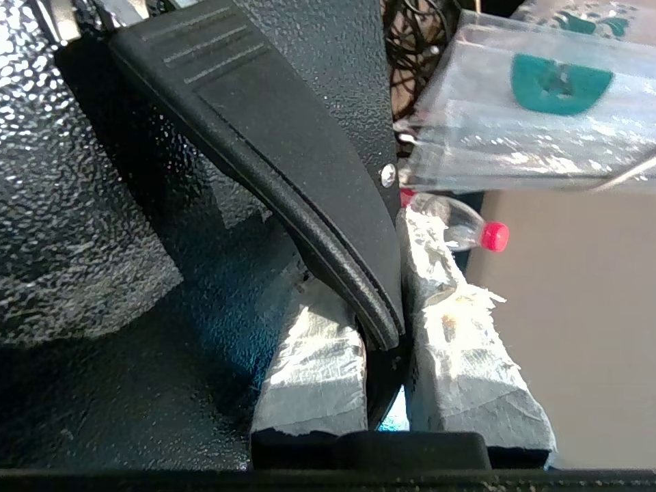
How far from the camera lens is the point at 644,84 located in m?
0.40

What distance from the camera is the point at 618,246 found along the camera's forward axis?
1.694ft

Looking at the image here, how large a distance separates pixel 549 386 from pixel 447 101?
381 millimetres

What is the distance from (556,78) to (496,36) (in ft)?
0.24

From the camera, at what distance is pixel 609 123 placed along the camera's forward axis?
41.0 centimetres

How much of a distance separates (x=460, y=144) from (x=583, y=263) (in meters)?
0.24

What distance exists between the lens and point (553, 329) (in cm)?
56.0

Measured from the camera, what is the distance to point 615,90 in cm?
40.4

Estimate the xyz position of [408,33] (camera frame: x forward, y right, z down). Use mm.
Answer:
(681, 123, -330)

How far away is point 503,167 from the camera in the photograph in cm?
44.9

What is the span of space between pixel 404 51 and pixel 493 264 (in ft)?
1.21

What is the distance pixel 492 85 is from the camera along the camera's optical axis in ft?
1.43

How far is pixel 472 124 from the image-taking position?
1.441 ft

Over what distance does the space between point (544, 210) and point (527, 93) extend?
21.2 cm

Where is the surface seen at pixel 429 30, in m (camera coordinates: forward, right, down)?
(0.687, 0.158, -0.339)

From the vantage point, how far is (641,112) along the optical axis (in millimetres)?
401

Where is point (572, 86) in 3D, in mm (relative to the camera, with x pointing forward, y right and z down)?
(415, 234, -153)

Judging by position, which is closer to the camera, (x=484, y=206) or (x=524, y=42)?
(x=524, y=42)

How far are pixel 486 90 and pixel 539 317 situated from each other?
30.9cm

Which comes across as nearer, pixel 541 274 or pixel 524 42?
pixel 524 42
